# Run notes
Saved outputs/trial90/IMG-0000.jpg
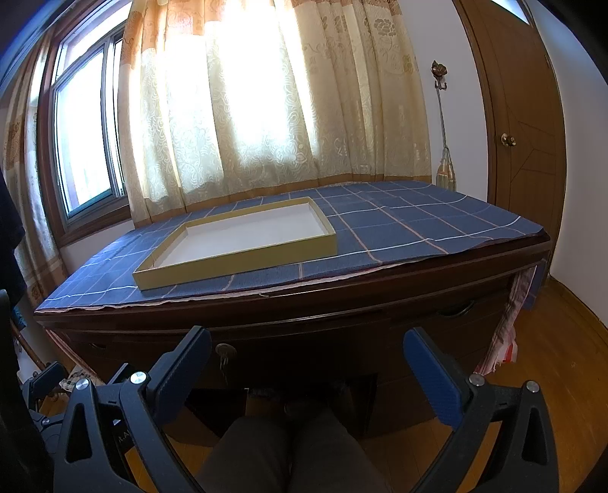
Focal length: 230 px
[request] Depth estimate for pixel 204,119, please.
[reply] I'd say 614 millimetres.
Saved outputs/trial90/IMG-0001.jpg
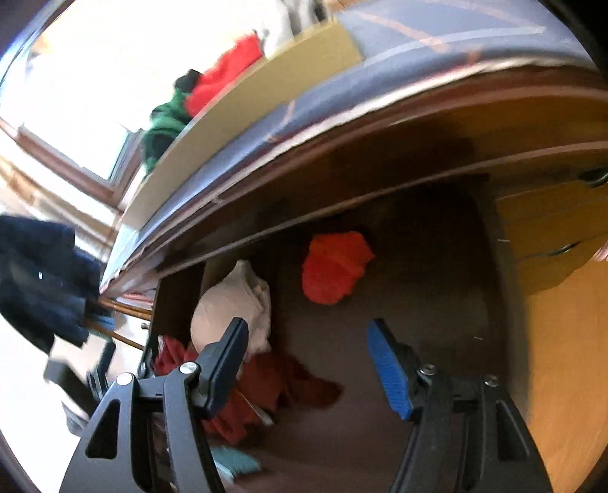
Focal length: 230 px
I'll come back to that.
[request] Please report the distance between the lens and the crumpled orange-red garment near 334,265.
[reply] The depth is 219 millimetres.
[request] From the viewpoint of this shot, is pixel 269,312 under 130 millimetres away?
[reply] Nope
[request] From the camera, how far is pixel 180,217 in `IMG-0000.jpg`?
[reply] The camera is 731 millimetres from pixel 180,217 in `IMG-0000.jpg`.
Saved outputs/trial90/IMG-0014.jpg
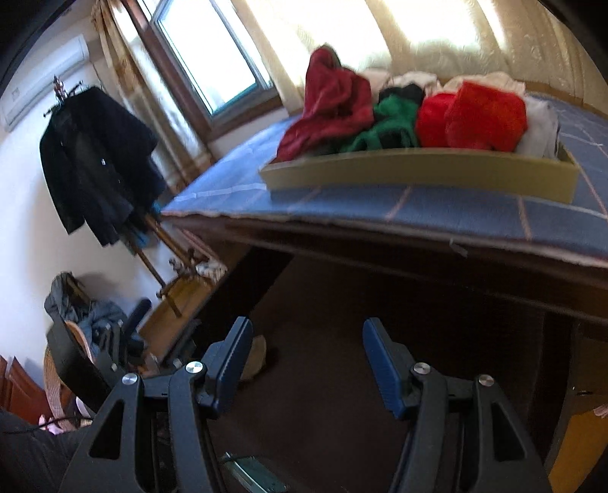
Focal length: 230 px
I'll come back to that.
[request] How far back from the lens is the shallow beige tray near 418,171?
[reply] Somewhere near 148 millimetres.
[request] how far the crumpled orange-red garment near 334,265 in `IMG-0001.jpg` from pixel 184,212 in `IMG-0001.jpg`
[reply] I get 141 millimetres.
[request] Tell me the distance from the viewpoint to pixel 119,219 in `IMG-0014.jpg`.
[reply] 886 millimetres or so.
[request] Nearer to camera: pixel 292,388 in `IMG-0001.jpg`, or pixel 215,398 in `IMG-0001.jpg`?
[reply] It looks like pixel 215,398 in `IMG-0001.jpg` is nearer.
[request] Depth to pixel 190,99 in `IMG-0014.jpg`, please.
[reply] 1079 millimetres or so.
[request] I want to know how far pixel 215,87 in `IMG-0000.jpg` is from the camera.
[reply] That's 559 millimetres.
